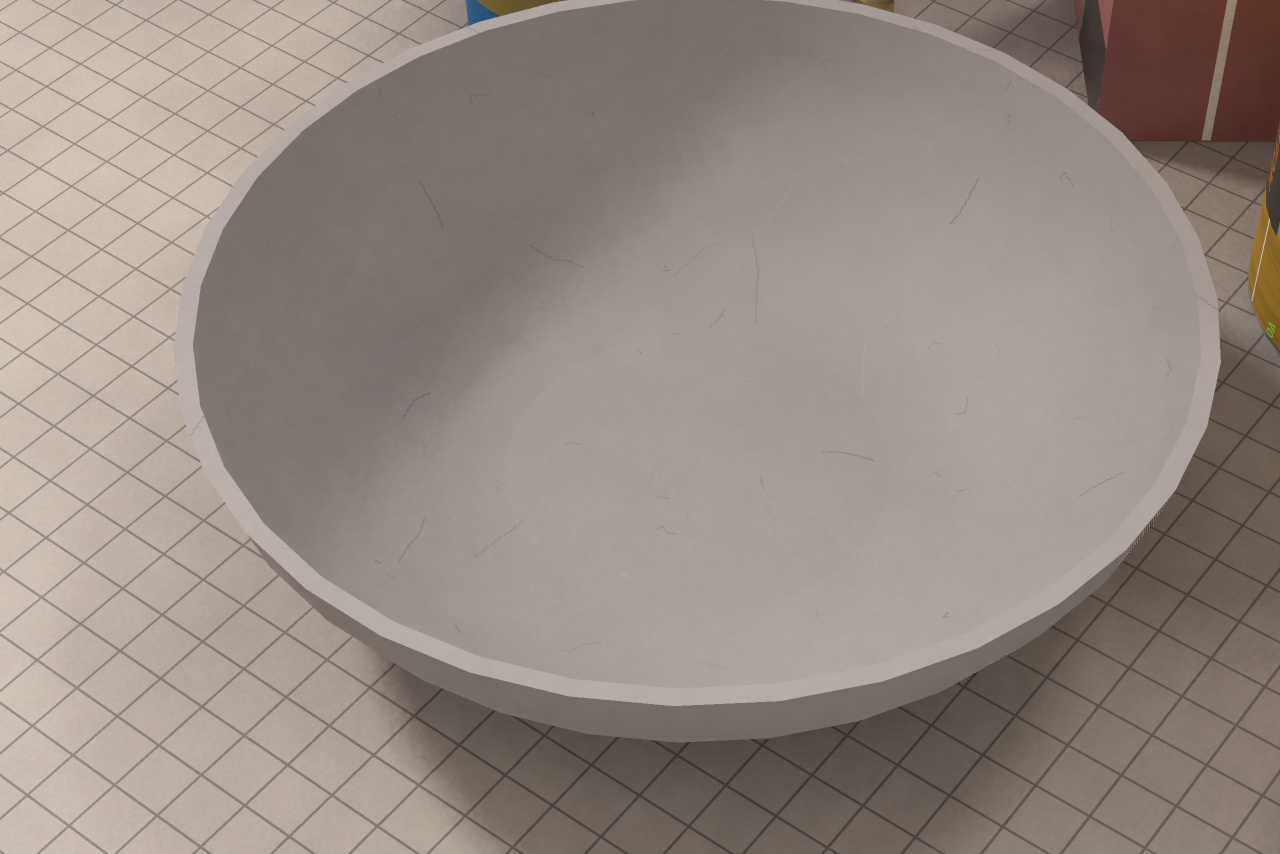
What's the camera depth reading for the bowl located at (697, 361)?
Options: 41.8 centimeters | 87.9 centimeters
41.8 centimeters
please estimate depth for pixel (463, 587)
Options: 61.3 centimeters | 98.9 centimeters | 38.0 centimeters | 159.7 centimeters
38.0 centimeters
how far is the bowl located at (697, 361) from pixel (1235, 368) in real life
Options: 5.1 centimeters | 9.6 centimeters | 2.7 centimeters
9.6 centimeters
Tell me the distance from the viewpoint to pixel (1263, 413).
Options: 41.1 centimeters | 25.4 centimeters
41.1 centimeters
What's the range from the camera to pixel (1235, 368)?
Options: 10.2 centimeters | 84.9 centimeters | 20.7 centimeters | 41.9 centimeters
41.9 centimeters
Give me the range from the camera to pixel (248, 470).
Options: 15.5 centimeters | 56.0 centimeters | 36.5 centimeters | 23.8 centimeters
36.5 centimeters
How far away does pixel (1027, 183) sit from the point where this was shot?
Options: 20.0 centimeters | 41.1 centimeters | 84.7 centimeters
41.1 centimeters
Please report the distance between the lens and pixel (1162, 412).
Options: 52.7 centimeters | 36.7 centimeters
36.7 centimeters
